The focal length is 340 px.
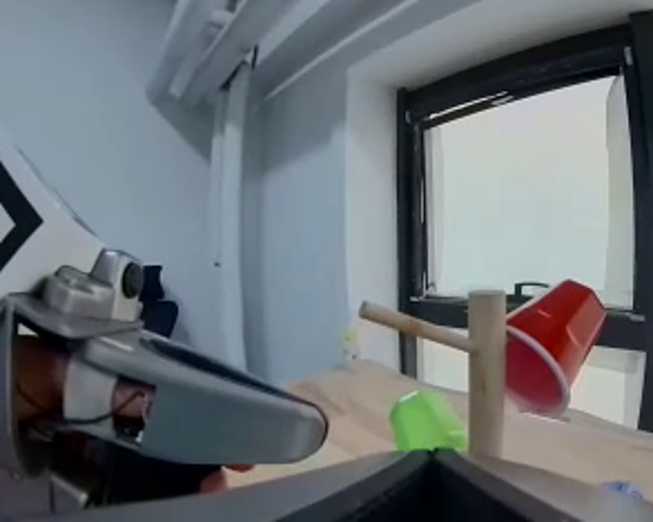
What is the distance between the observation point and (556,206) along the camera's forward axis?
2.862ft

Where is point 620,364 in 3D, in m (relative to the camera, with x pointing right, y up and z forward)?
(0.805, -0.293, 0.677)

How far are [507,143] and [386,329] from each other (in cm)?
81.0

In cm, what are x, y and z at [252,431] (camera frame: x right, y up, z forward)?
(-3.0, -6.3, 12.3)

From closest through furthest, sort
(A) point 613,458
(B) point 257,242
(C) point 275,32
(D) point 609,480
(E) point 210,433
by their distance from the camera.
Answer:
(E) point 210,433, (D) point 609,480, (A) point 613,458, (C) point 275,32, (B) point 257,242

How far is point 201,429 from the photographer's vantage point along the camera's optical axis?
4.61 inches

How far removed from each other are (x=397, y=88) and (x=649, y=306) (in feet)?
3.956

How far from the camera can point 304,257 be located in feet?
4.609

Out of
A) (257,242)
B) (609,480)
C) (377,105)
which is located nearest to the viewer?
(609,480)

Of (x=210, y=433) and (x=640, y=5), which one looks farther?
(x=640, y=5)

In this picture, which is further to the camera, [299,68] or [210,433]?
[299,68]

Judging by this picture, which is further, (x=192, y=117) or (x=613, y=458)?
(x=192, y=117)

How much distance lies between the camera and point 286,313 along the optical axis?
1559 mm

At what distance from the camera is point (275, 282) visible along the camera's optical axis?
5.377 ft

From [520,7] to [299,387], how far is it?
1.231 m

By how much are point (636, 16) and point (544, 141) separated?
46.4cm

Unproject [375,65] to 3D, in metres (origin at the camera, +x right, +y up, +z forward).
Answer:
(0.142, 0.699, 1.126)

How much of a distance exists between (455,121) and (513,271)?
0.608 m

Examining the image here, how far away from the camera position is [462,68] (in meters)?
1.068

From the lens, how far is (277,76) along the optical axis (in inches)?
64.86

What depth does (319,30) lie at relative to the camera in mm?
1264

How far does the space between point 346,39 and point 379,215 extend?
2.271 ft

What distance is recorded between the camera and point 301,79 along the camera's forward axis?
1457 millimetres
